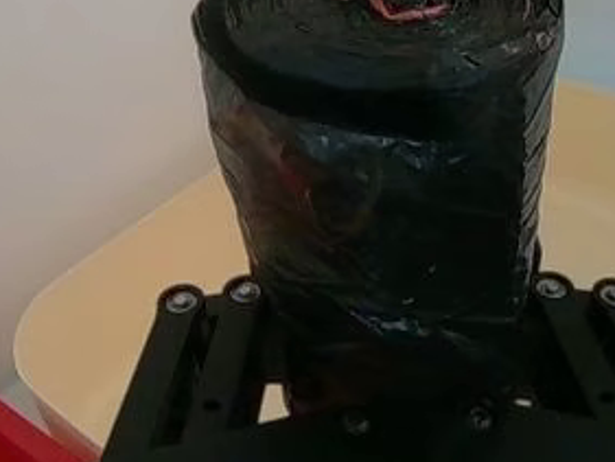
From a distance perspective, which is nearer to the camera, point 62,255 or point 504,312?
point 504,312

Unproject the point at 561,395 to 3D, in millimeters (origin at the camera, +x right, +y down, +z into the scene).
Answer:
(42, 27, 143)

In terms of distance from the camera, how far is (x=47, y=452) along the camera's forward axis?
37.2 cm

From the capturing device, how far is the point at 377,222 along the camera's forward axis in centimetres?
12.2

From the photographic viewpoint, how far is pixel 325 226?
4.99 inches

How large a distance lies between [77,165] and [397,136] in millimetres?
395

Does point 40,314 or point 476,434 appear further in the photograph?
point 40,314

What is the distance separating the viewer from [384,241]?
12.5cm

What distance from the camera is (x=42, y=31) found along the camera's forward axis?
435 mm

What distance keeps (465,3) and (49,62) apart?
1.175 ft

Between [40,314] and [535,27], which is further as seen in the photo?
[40,314]

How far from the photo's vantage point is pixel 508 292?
5.13 inches

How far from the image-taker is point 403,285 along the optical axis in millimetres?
130

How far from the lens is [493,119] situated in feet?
0.360

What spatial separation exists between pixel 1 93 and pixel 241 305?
312 millimetres

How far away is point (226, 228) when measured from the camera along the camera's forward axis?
0.534 meters

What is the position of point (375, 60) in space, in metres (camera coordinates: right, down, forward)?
(0.009, -0.023, 0.113)

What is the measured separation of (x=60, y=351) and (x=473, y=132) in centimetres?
37.3

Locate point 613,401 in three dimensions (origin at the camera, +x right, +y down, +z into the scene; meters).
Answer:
(0.049, 0.027, 0.137)

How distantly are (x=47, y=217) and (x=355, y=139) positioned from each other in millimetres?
389
